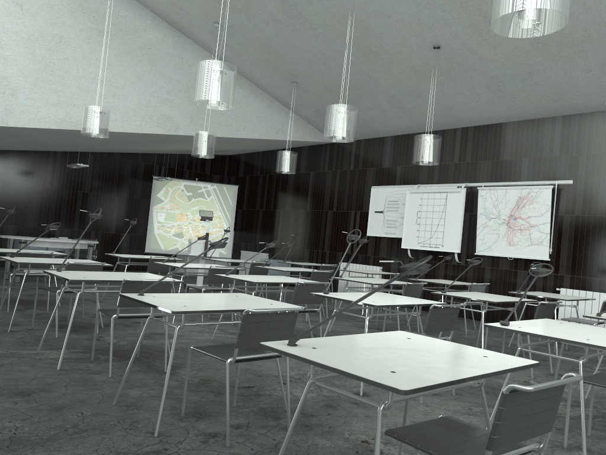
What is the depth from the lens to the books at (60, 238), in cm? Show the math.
Edges: (50, 239), (74, 239)
True size across the view ≈ 42.7 cm
Apparent size = 74 − 50 = 24 px
Focal length ≈ 520 px
Distance = focal length × true size ÷ apparent size = 520 × 42.7 ÷ 24 = 925.2 cm
